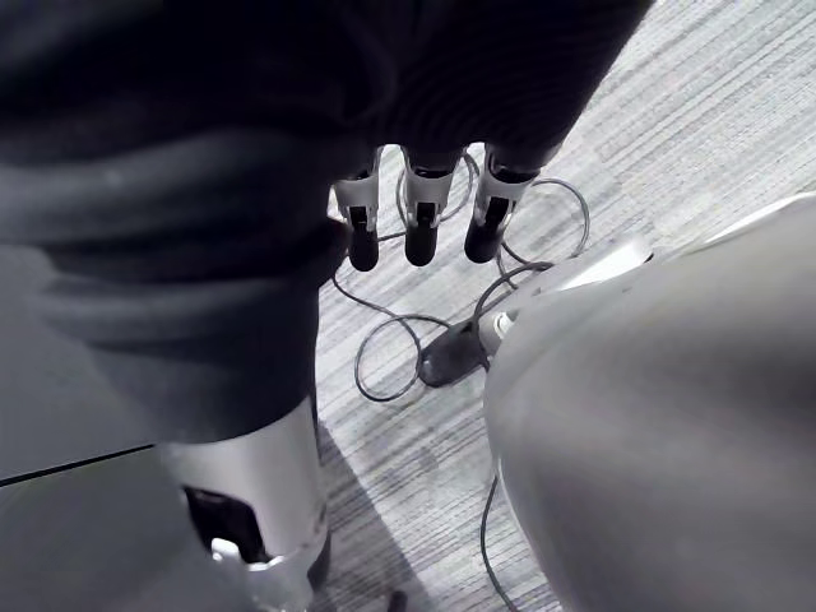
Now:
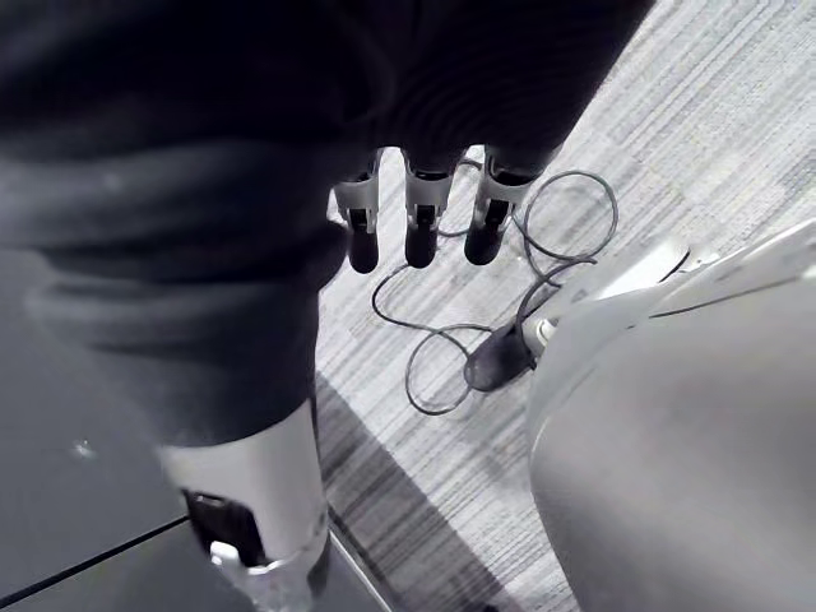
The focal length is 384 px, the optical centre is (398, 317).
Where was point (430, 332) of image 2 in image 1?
[389, 316]
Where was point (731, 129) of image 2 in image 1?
[710, 168]
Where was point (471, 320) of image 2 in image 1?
[430, 312]
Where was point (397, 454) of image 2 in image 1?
[335, 432]
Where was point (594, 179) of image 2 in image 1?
[573, 192]
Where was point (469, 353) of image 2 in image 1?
[422, 347]
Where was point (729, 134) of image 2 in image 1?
[708, 173]
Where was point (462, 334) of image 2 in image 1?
[418, 325]
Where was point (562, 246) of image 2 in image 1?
[532, 253]
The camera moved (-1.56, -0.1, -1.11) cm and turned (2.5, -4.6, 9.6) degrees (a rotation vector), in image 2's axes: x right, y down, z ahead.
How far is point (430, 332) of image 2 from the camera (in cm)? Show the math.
In image 1: (389, 316)
Lens distortion: small
Without the rotation = (389, 316) rotated by (-2.5, 4.6, -9.6) degrees = (421, 332)
Disparity in x = 421 - 430 = -9 px, too small to triangulate
Estimated depth: about 58.4 cm
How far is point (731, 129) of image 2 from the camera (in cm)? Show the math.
In image 1: (710, 168)
Lens distortion: small
Without the rotation = (710, 168) rotated by (-2.5, 4.6, -9.6) degrees = (727, 123)
Disparity in y = 123 - 129 = -6 px, too small to triangulate
Estimated depth: about 47.8 cm
